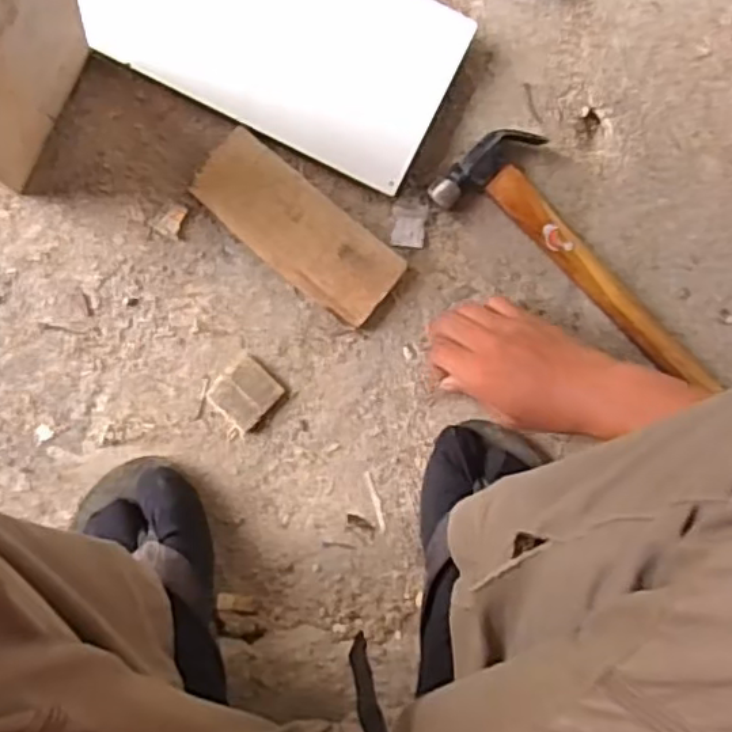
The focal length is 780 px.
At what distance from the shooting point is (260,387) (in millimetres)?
603

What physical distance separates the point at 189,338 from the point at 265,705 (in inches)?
10.92

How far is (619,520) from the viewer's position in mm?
328

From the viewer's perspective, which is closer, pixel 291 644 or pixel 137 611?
pixel 137 611

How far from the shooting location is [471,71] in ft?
2.02

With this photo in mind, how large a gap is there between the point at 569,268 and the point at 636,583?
0.35 metres

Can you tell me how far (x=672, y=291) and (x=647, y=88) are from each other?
0.17 metres

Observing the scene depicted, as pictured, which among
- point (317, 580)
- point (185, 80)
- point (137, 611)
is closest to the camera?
point (137, 611)

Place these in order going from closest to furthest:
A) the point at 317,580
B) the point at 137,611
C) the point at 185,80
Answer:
1. the point at 137,611
2. the point at 185,80
3. the point at 317,580

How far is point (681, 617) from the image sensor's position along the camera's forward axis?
0.27 metres

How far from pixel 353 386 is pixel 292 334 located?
0.06 metres

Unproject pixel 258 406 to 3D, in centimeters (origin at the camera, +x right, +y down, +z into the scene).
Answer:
(-8.5, 2.9, 60.4)

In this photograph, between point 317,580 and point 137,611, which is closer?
point 137,611

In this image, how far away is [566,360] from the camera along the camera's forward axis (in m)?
0.55

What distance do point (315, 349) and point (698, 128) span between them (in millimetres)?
364

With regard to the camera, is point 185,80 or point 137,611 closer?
point 137,611

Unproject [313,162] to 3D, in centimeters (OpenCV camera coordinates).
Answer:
(-4.3, -16.1, 59.7)

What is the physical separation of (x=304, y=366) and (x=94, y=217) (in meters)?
0.20

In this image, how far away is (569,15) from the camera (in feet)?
2.04

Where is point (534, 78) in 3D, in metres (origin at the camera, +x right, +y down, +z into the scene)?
(0.132, -0.233, 0.623)

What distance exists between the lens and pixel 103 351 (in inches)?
23.22

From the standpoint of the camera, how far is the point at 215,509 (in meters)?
0.62

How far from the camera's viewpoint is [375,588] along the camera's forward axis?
0.64 meters
